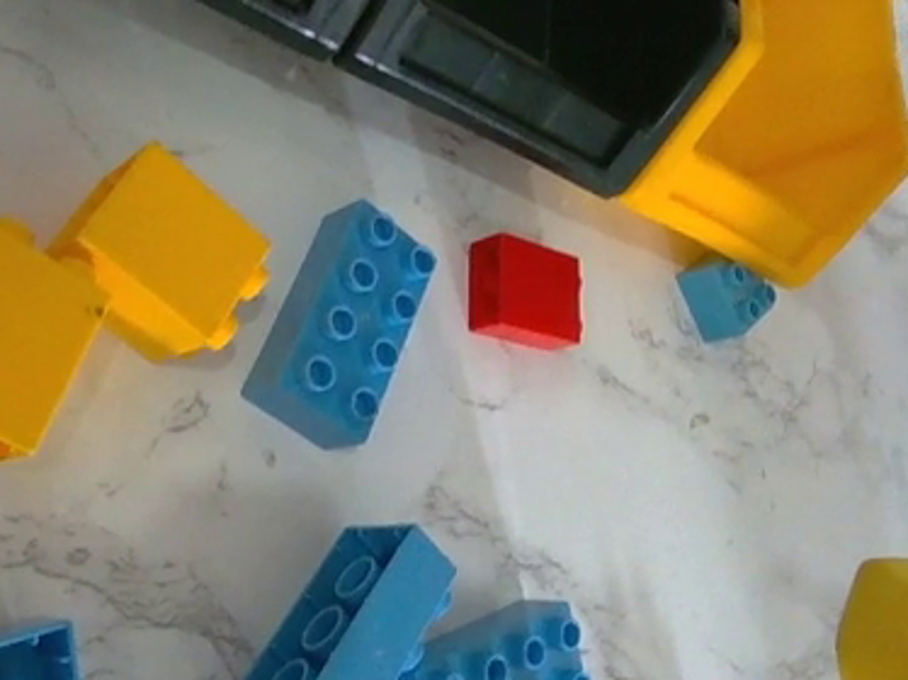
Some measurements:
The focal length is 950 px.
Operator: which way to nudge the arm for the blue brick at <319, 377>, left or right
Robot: left
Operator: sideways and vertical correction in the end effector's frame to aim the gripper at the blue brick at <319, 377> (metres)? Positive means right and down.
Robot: [-0.023, +0.066]
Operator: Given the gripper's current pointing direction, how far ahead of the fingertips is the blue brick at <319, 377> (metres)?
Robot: 0.139
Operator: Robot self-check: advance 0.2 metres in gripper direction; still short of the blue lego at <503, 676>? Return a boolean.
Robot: false
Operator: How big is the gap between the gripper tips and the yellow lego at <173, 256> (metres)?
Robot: 0.138
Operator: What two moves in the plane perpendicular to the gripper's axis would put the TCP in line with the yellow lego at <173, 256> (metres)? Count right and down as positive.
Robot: [-0.054, +0.024]
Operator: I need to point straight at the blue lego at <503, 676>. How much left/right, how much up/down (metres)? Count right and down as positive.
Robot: [+0.027, +0.148]
